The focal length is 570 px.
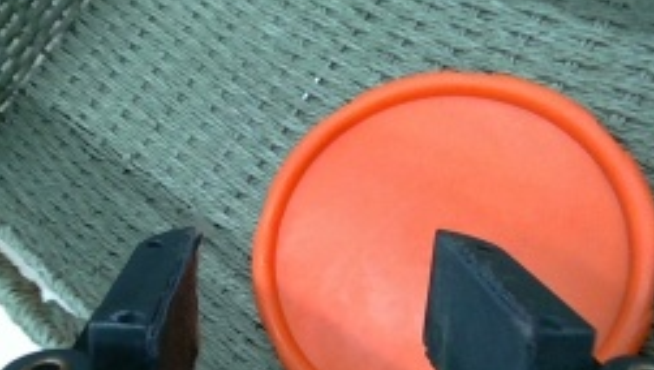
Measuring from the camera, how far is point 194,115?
31.2cm

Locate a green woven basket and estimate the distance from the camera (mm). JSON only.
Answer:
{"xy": [97, 113], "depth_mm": 333}

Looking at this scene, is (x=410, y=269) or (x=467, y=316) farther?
(x=410, y=269)

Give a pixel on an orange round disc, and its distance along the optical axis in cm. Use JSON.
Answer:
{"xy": [397, 209], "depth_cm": 23.6}

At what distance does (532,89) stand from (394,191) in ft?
0.21

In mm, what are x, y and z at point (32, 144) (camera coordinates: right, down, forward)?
(-184, -26, 338)

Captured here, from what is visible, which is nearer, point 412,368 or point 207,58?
point 412,368

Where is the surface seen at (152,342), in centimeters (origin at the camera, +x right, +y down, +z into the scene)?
(-2.2, 2.0, 6.8)

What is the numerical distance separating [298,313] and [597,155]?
0.13 m

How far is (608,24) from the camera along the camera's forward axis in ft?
0.86

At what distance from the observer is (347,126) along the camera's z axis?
256 mm

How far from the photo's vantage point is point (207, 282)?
26.8cm

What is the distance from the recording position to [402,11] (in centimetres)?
29.7

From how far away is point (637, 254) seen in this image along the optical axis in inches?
7.96

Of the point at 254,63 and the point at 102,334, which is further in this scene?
the point at 254,63

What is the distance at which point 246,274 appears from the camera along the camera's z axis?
0.26m

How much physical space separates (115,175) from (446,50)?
0.19 metres

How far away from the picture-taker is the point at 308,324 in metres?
0.23

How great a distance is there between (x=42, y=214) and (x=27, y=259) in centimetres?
10.5
